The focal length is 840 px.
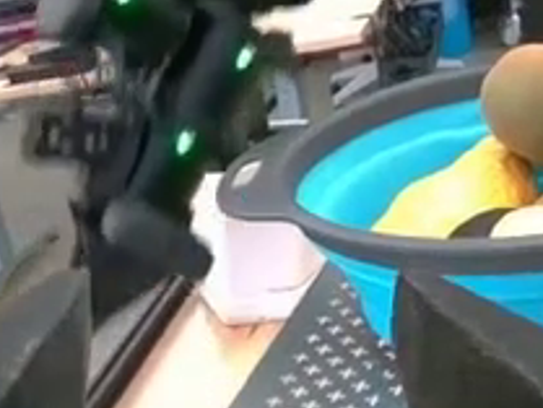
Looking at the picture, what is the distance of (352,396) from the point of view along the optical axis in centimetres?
34.9

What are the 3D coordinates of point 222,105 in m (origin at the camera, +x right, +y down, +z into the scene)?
(-0.029, -0.057, 0.480)

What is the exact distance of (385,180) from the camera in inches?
17.21

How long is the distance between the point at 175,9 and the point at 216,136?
0.248 feet

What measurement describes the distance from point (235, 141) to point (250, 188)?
112 mm

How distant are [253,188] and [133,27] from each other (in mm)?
127

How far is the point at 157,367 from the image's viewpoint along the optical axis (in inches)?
27.25

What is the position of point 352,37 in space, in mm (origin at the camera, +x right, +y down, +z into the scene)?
(194, -415, 2112)

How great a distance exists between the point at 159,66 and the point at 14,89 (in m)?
2.056

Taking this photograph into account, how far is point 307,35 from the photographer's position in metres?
2.199

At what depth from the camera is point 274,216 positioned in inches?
13.20

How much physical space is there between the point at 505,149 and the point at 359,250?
13.0 cm

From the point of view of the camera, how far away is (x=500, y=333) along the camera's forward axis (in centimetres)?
8.8

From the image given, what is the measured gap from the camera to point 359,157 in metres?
0.438

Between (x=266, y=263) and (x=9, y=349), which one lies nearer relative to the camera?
(x=9, y=349)

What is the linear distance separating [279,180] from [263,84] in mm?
135

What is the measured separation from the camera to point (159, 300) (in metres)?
0.782

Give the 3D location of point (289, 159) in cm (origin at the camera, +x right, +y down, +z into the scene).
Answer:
(0.8, -2.2, 41.0)

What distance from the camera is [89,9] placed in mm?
432
